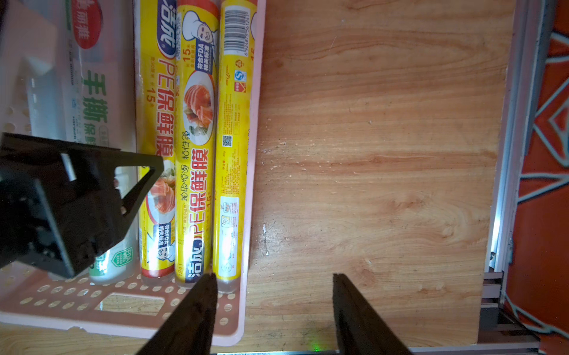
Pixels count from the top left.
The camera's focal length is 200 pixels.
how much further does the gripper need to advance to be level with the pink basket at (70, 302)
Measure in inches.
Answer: 2.6 inches
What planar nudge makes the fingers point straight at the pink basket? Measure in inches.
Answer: Left: 8.8 inches, down: 4.7 inches
